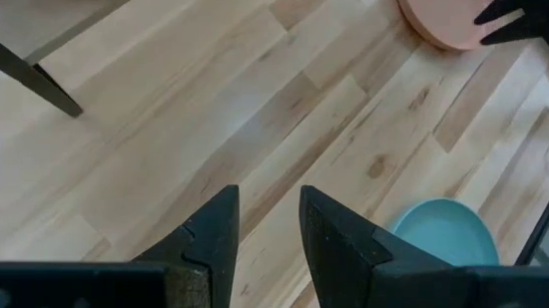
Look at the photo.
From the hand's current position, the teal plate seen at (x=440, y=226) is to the right.
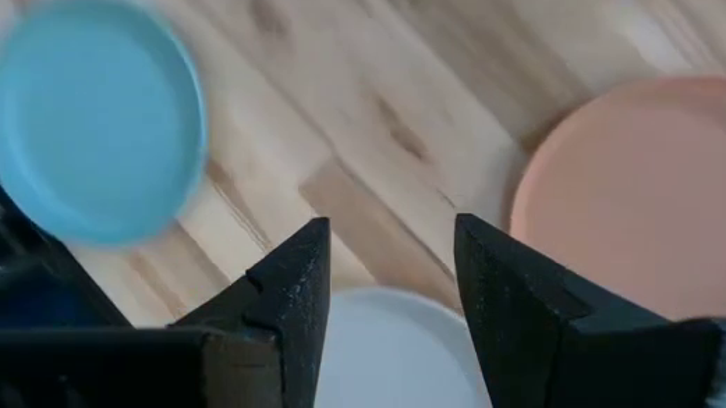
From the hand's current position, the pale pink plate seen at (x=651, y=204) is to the right.
